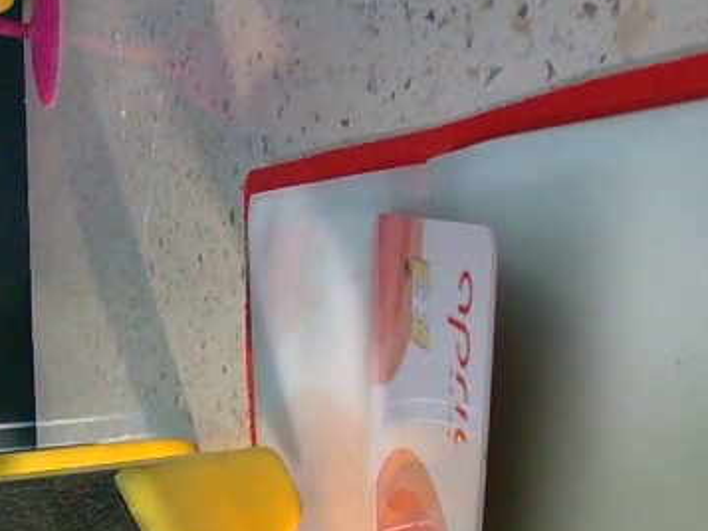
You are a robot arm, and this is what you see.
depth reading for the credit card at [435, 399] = 3.8 in
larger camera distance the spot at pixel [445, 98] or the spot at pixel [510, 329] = the spot at pixel [445, 98]
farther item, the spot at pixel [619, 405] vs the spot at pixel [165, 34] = the spot at pixel [165, 34]
